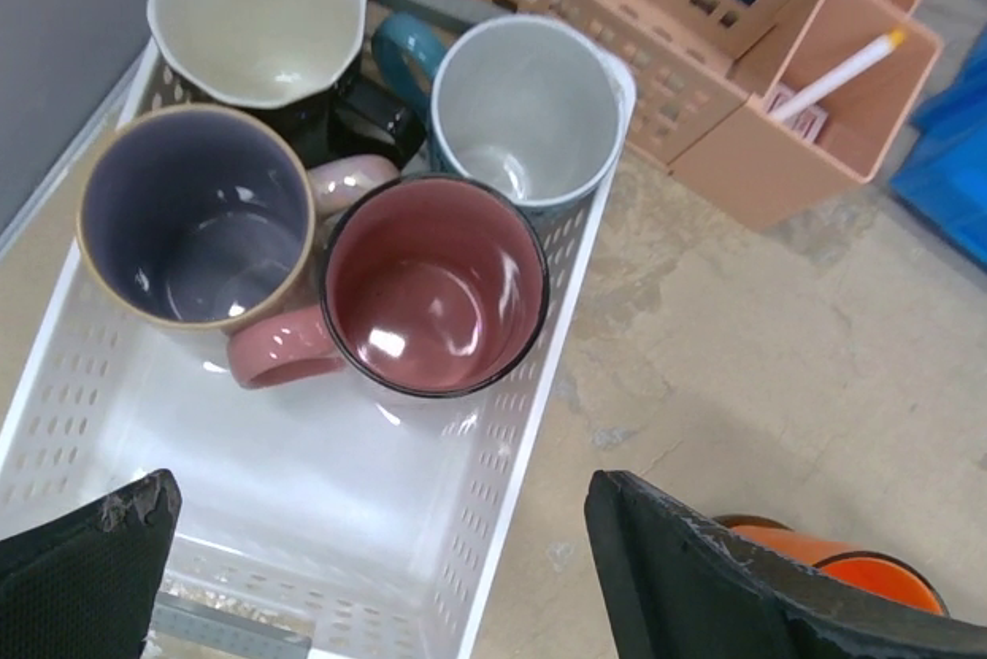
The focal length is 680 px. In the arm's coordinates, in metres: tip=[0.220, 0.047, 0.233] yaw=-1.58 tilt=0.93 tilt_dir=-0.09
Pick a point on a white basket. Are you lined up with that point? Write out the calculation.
White basket: pixel (349, 494)
Where the gripper would land if lowered vertically: (372, 457)
Error right in the picture ~ -0.012 m
Error up in the picture ~ -0.019 m
Picture right, in the arm's axes = (cos(yaw), sin(yaw)) = (cos(-1.58), sin(-1.58)) = (-0.009, -1.000)
Picture up, in the arm's axes = (-sin(yaw), cos(yaw)) = (1.000, -0.009)
Move = error right * picture right + error up * picture up = -0.012 * (-0.009, -1.000) + (-0.019) * (1.000, -0.009) = (-0.019, 0.012) m
New position = tip + move = (0.220, 0.047) + (-0.019, 0.012) = (0.201, 0.059) m
Length of the move = sqrt((-0.019)**2 + 0.012**2) = 0.022 m
Lined up (within 0.02 m)? 0.022 >= 0.02, so no
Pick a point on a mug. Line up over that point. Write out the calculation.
Mug: pixel (429, 315)
Where the gripper would land if lowered vertically: (372, 457)
Error right in the picture ~ 0.029 m
Error up in the picture ~ 0.076 m
Picture right, in the arm's axes = (cos(yaw), sin(yaw)) = (cos(-1.58), sin(-1.58)) = (-0.009, -1.000)
Picture up, in the arm's axes = (-sin(yaw), cos(yaw)) = (1.000, -0.009)
Move = error right * picture right + error up * picture up = 0.029 * (-0.009, -1.000) + 0.076 * (1.000, -0.009) = (0.076, -0.030) m
New position = tip + move = (0.220, 0.047) + (0.076, -0.030) = (0.296, 0.017) m
Length of the move = sqrt(0.076**2 + (-0.030)**2) = 0.082 m
Lined up before moving (within 0.02 m)? 0.082 >= 0.02, so no
